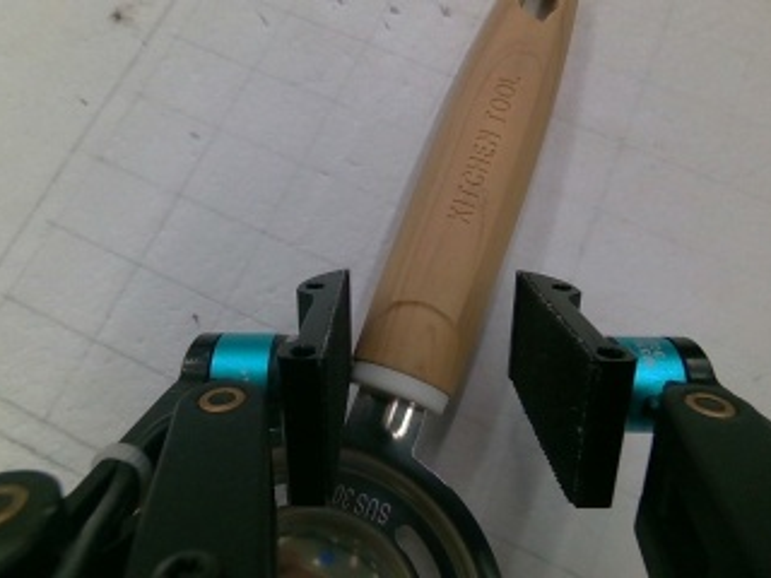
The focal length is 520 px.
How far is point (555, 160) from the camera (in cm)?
12.7
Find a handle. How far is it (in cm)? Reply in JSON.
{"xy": [430, 299], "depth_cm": 9.8}
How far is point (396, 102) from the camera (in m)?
0.131
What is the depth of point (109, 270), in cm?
11.9
